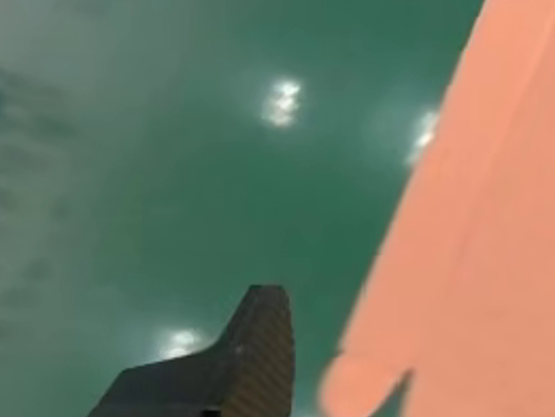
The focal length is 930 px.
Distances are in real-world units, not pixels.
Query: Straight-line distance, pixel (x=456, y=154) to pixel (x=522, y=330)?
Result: 11.0 centimetres
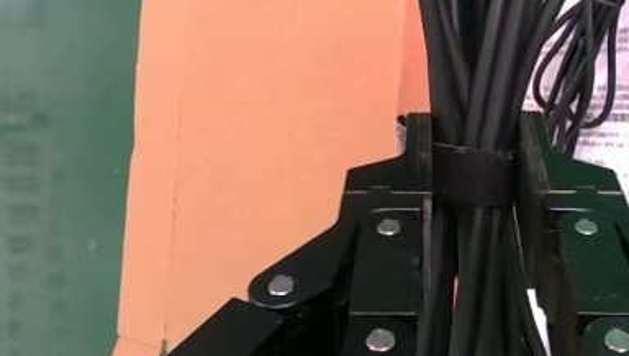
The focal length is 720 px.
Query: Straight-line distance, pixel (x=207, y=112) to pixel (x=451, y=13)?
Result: 26.8 centimetres
